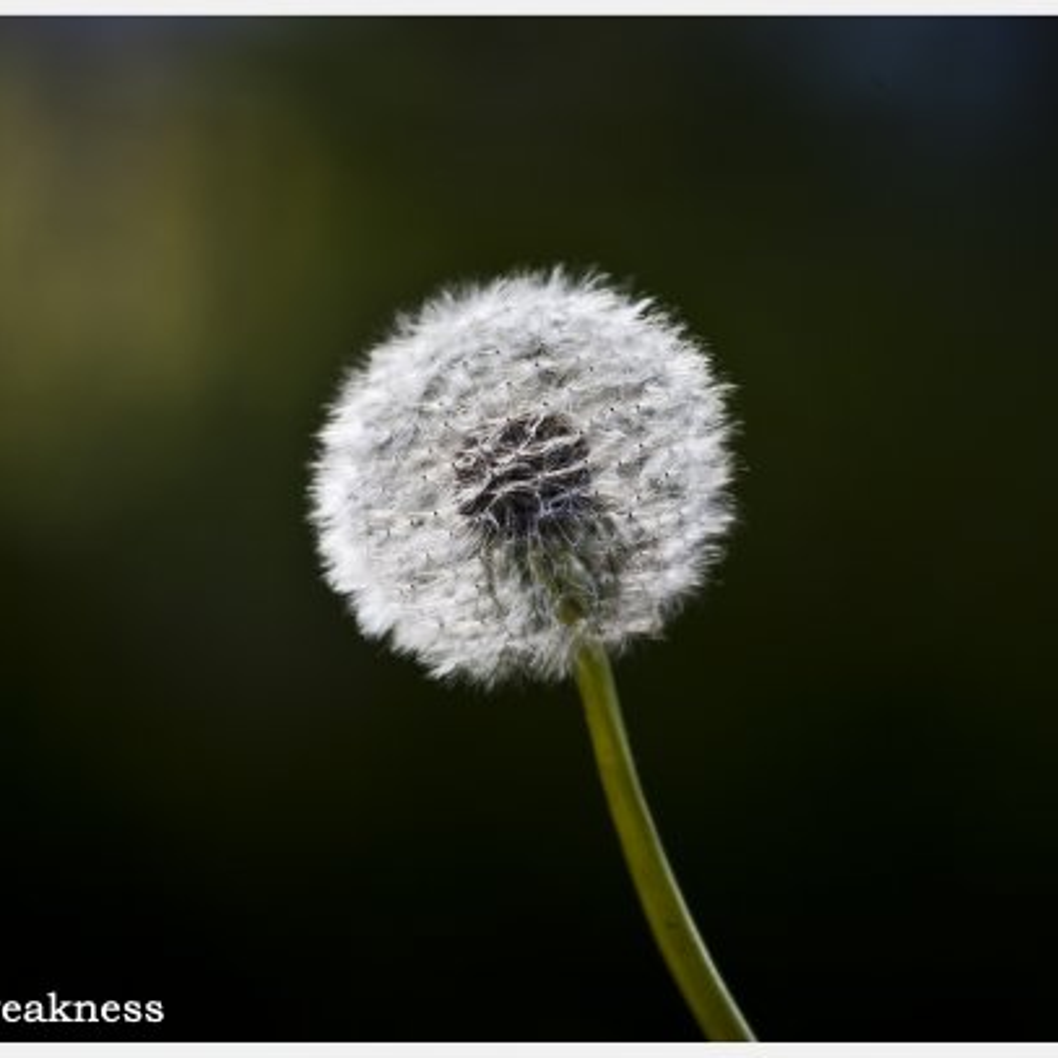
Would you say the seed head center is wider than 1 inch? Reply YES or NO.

NO

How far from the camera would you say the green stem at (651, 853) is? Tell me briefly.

Somewhere near 7.6 inches.

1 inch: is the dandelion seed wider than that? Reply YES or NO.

YES

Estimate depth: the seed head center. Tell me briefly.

Approximately 9.2 inches.

